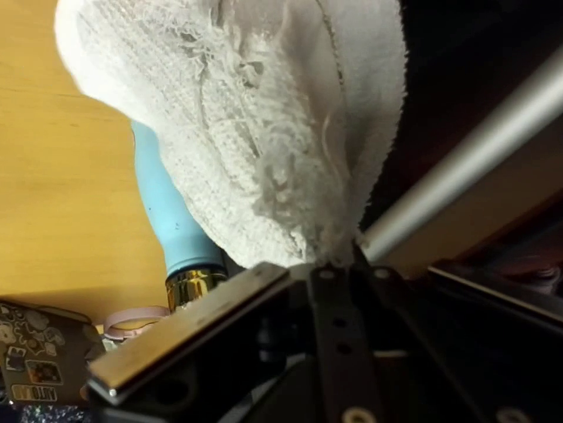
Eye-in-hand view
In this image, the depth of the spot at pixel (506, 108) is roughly 14.0 in.
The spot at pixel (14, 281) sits 29.0 in from the camera.
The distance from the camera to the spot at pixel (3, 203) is 21.5 in.
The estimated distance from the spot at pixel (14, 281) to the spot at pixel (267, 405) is 31.9 in.
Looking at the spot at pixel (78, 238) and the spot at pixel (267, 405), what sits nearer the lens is the spot at pixel (267, 405).
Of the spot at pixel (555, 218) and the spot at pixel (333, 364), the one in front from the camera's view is the spot at pixel (333, 364).
